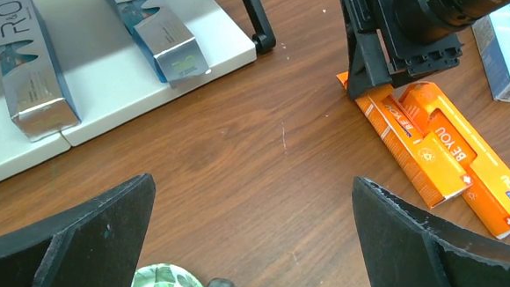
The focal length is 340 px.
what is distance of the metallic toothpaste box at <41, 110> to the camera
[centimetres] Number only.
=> 30.7
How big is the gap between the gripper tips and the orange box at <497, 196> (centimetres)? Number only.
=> 26.3
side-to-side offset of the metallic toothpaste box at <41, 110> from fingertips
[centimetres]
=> left 19.8
